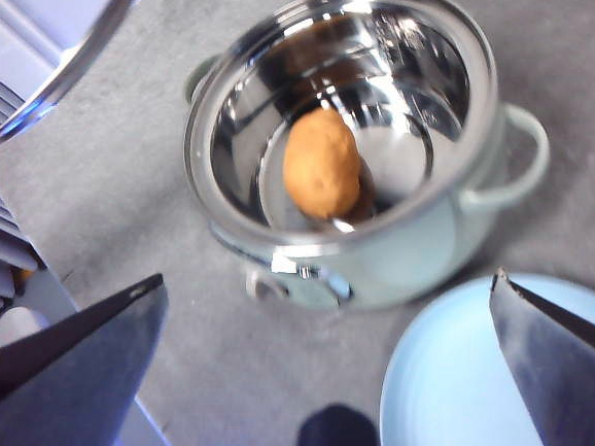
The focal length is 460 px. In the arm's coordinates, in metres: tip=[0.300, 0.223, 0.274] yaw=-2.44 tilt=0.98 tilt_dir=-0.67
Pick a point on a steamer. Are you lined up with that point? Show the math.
Steamer: at (405, 230)
Where the gripper would land if lowered straight down: (422, 419)
Gap right in the image ≈ 0.012 m (measured parallel to the ground, though from here the point appears left of the landing spot)
Gap up in the image ≈ 0.088 m
Image right, in the arm's axes = (cos(yaw), sin(yaw)) = (cos(-2.44), sin(-2.44)) = (-0.764, -0.645)
Image up, in the arm's axes = (-sin(yaw), cos(yaw)) = (0.645, -0.764)
Move = gap right × image right + gap up × image up = 0.012 × (-0.764, -0.645) + 0.088 × (0.645, -0.764) = (0.048, -0.075) m
New position = tip + move = (0.300, 0.223) + (0.048, -0.075) = (0.348, 0.148) m
Distance to move = √(0.048² + (-0.075)²) = 0.089 m
Lined up (within 0.02 m)? 0.089 ≥ 0.02, so no
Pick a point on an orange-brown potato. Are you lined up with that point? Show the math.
Orange-brown potato: at (322, 162)
Where the gripper would land if lowered straight down: (422, 419)
Gap right in the image ≈ -0.049 m
Gap up in the image ≈ 0.168 m
Image right, in the arm's axes = (cos(yaw), sin(yaw)) = (cos(-2.44), sin(-2.44)) = (-0.764, -0.645)
Image up, in the arm's axes = (-sin(yaw), cos(yaw)) = (0.645, -0.764)
Move = gap right × image right + gap up × image up = -0.049 × (-0.764, -0.645) + 0.168 × (0.645, -0.764) = (0.146, -0.097) m
New position = tip + move = (0.300, 0.223) + (0.146, -0.097) = (0.446, 0.126) m
Distance to move = √(0.146² + (-0.097)²) = 0.175 m
Lined up (within 0.02 m)? 0.175 ≥ 0.02, so no
